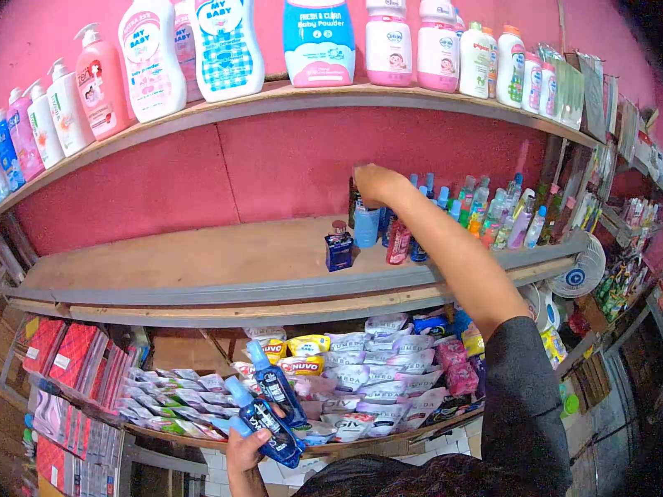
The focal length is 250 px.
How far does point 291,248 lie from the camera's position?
0.544 metres

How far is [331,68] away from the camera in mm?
263

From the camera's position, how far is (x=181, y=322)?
1.421 feet

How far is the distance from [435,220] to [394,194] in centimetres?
7.1

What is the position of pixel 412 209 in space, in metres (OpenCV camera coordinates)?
(0.112, -0.053, 0.335)

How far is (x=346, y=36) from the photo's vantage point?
23.7cm

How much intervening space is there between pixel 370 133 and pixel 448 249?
381 mm

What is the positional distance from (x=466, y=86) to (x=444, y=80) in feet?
0.214

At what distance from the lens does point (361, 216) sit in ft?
1.746

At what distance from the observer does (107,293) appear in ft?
1.125

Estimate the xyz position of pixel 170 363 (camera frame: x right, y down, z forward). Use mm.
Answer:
(-602, 441, 747)

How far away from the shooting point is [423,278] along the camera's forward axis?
41.8 cm

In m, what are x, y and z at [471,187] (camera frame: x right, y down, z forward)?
(0.374, -0.159, 0.589)

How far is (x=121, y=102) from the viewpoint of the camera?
23.9cm

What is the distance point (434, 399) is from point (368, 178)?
0.565 m

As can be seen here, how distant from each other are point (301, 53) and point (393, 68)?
12.1 cm

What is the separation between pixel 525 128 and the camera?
0.552 m
